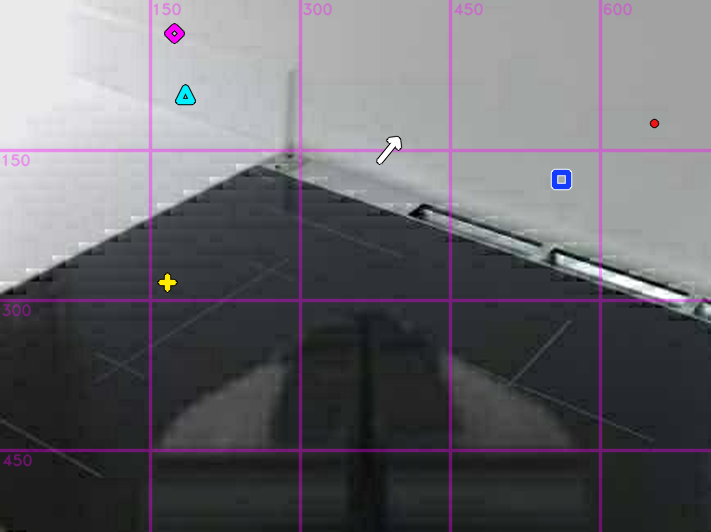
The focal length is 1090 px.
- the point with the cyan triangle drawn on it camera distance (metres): 1.180
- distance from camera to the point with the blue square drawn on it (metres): 1.000
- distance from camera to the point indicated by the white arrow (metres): 1.068
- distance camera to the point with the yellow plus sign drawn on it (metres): 0.965
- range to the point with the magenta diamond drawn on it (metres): 1.159
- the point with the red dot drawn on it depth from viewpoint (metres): 0.933
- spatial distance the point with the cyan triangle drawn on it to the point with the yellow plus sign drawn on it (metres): 0.293
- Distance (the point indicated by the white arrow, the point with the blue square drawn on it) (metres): 0.168
